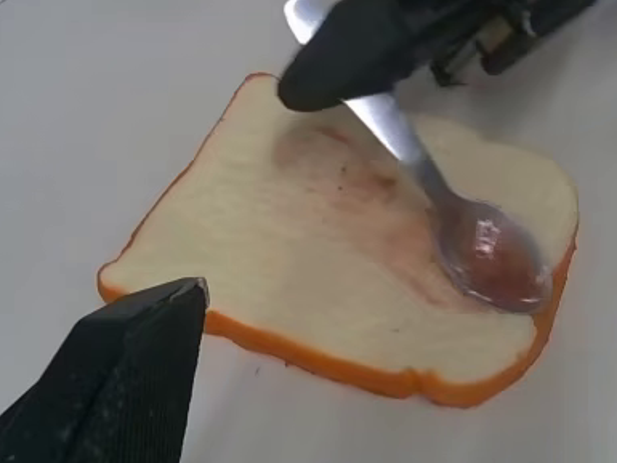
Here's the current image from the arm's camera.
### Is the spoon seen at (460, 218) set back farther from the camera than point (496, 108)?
No

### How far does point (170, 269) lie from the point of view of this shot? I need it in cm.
21 centimetres.

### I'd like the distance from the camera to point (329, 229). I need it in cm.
Point (329, 229) sits about 22 centimetres away.

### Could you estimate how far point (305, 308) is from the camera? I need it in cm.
That's 20 centimetres.

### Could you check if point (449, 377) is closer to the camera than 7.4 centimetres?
No

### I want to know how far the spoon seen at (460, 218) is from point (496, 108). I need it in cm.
Estimated: 8 centimetres.

